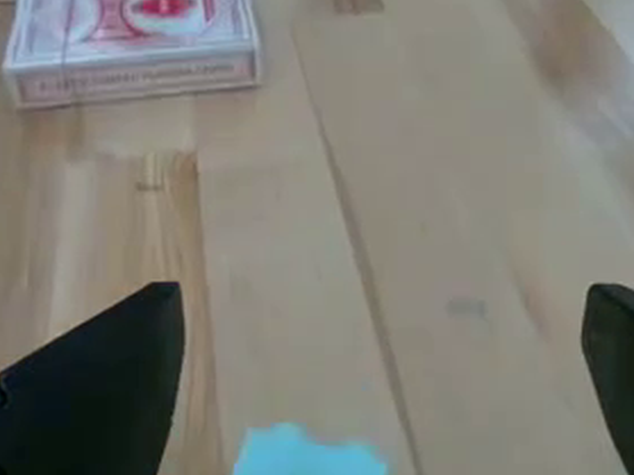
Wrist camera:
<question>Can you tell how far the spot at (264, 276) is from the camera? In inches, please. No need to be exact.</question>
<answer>Roughly 8 inches</answer>
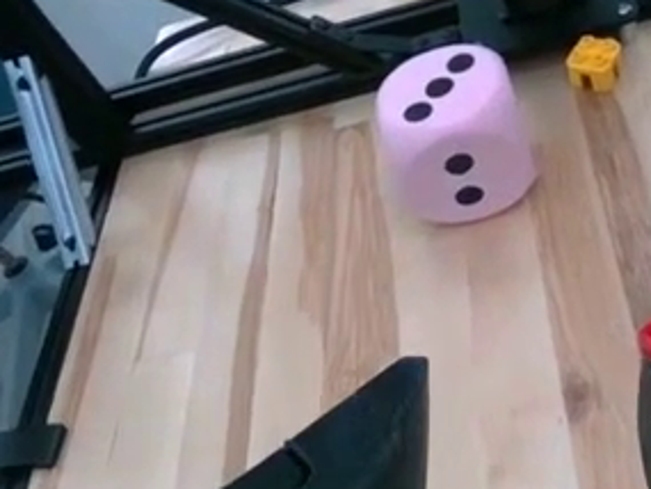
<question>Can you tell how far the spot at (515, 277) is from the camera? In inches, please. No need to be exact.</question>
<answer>Roughly 17 inches</answer>
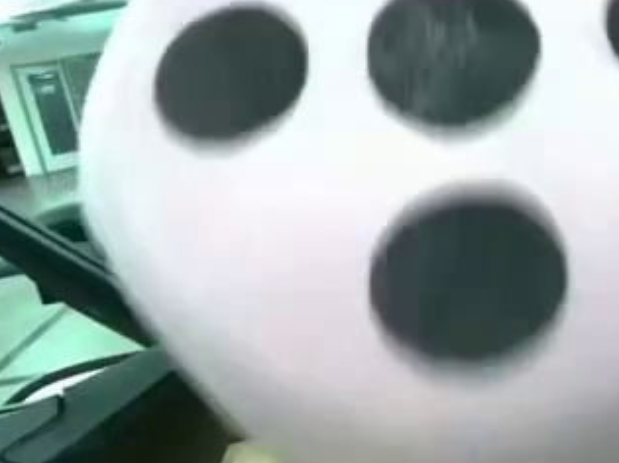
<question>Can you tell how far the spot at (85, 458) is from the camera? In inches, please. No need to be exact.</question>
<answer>Roughly 3 inches</answer>
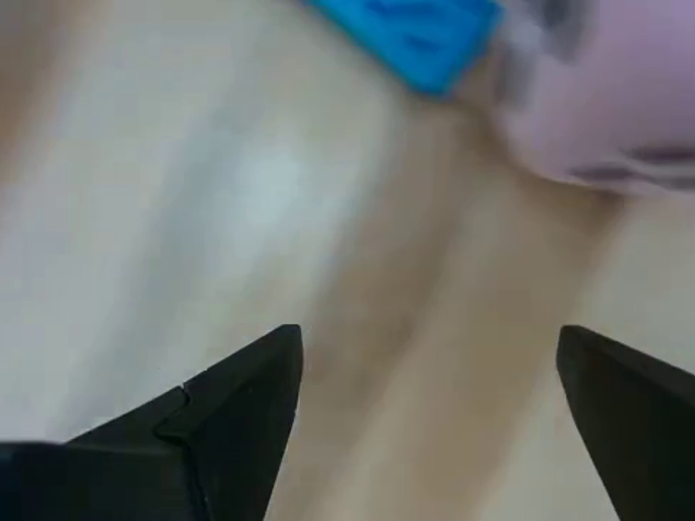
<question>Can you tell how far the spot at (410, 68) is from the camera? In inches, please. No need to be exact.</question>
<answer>Roughly 6 inches</answer>
